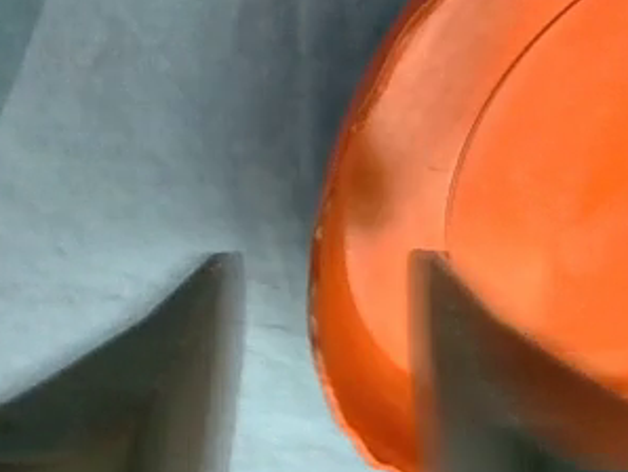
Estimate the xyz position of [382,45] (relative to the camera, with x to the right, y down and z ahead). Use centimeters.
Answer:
(1.2, -3.3, 14.1)

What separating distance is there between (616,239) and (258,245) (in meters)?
0.08

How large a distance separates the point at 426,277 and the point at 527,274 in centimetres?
4.0

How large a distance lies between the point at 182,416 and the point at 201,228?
0.05 m

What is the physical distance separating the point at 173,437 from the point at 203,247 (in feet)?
0.19

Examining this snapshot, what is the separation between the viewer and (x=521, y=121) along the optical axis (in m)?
0.16

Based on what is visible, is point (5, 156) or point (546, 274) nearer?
point (5, 156)

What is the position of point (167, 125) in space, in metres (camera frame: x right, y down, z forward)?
(-0.026, -0.020, 0.144)

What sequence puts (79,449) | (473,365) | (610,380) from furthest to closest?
(610,380), (473,365), (79,449)

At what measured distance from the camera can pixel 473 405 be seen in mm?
105

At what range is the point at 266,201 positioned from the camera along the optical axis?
0.521 feet

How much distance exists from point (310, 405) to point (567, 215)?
73mm

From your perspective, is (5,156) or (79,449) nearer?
(79,449)

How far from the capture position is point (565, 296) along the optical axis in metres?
0.19

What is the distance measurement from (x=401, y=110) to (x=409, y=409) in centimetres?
7.4

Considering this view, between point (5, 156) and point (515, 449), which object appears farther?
point (5, 156)

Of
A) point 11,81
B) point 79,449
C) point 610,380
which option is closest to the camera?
point 79,449

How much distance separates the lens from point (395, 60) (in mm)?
136

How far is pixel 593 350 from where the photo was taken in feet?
0.66

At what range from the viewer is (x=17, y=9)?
0.416 ft

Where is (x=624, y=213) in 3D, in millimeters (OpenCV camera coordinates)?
(67, -5, 178)

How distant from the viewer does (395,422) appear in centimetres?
18.1

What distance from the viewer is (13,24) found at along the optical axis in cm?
12.8
